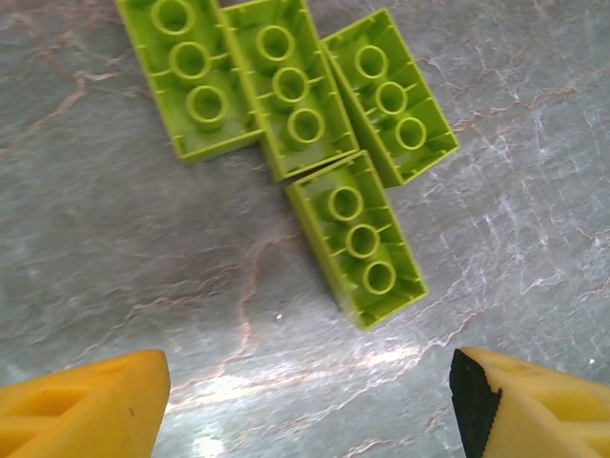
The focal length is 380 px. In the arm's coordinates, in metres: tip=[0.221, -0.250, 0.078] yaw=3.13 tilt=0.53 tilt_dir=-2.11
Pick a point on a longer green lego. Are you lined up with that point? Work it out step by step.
Longer green lego: at (339, 202)
Spot straight below the gripper: (261, 313)
Offset right in the picture ≈ 0.029 m
Offset up in the picture ≈ 0.046 m
Picture right, in the arm's axes = (cos(yaw), sin(yaw)) = (cos(3.13), sin(3.13)) = (-1.000, 0.012)
Picture up, in the arm's axes = (-sin(yaw), cos(yaw)) = (-0.012, -1.000)
Move = offset right × picture right + offset up × picture up = 0.029 × (-1.000, 0.012) + 0.046 × (-0.012, -1.000) = (-0.030, -0.046) m
Target = tip + move = (0.221, -0.250) + (-0.030, -0.046) = (0.191, -0.296) m
Length of the move = √((-0.030)² + (-0.046)²) = 0.055 m
Lined up (within 0.02 m)? 0.055 ≥ 0.02, so no
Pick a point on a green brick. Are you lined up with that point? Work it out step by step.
Green brick: at (193, 73)
Spot straight below the gripper: (261, 313)
Offset right in the picture ≈ -0.027 m
Offset up in the picture ≈ 0.093 m
Picture right, in the arm's axes = (cos(yaw), sin(yaw)) = (cos(3.13), sin(3.13)) = (-1.000, 0.012)
Picture up, in the arm's axes = (-sin(yaw), cos(yaw)) = (-0.012, -1.000)
Move = offset right × picture right + offset up × picture up = -0.027 × (-1.000, 0.012) + 0.093 × (-0.012, -1.000) = (0.026, -0.093) m
Target = tip + move = (0.221, -0.250) + (0.026, -0.093) = (0.247, -0.343) m
Length of the move = √(0.026² + (-0.093)²) = 0.097 m
Lined up (within 0.02 m)? 0.097 ≥ 0.02, so no
